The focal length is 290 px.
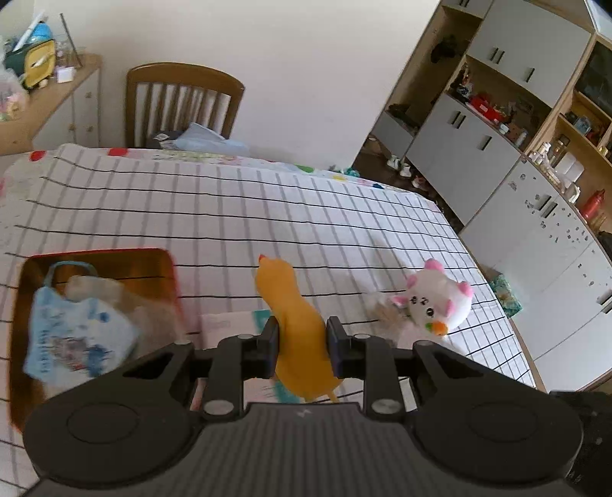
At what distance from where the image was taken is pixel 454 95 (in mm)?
2056

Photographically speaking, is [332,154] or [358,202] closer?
[358,202]

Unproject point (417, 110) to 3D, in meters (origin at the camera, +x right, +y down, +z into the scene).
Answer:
(1.219, -1.539, 2.600)

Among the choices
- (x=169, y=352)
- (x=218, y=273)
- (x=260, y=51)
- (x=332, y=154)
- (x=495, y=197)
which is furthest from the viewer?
(x=495, y=197)

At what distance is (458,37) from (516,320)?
282.7cm

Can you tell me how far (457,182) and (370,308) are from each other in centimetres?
223.1

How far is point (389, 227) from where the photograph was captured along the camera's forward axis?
0.57m

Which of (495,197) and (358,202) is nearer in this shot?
(358,202)

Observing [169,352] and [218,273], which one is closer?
[169,352]

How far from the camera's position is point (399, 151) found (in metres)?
2.74

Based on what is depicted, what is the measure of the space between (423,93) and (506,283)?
2.13 m

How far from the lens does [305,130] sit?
4.149ft

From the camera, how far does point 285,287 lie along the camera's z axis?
16.4cm

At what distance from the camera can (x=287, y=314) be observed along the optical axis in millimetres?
147

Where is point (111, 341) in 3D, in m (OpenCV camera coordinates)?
(-0.169, 0.076, 0.204)

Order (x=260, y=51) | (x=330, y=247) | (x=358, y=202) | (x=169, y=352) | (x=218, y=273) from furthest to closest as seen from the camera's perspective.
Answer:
(x=260, y=51)
(x=358, y=202)
(x=330, y=247)
(x=218, y=273)
(x=169, y=352)

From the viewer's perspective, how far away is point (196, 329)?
29.8cm

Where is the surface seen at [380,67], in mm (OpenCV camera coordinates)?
(358, -869, 1082)

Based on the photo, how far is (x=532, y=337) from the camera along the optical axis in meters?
1.53

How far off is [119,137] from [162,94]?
0.28 m

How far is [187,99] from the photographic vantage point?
89.7 centimetres

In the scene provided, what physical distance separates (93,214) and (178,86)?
31.09 inches

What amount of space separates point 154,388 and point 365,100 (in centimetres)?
143.7
